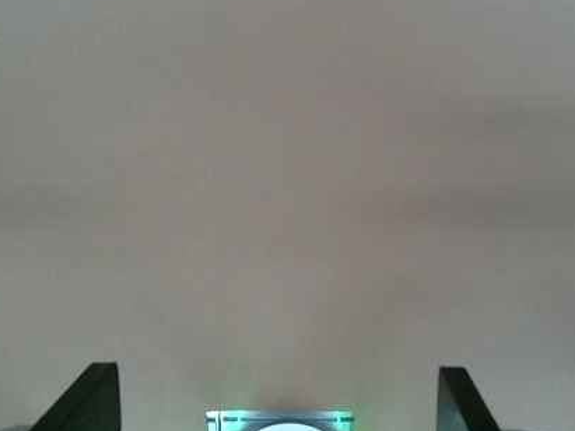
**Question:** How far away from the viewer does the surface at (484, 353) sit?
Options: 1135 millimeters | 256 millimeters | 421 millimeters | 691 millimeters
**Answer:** 691 millimeters

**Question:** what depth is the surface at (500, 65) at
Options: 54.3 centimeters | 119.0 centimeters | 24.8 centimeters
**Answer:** 54.3 centimeters

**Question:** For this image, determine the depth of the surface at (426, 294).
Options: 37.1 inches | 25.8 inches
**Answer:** 25.8 inches

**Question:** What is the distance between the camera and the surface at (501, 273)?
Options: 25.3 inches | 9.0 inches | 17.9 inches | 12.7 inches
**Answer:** 25.3 inches

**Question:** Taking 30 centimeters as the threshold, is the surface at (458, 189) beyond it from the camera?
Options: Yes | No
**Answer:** Yes

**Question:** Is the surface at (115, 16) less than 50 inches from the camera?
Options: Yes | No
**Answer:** Yes

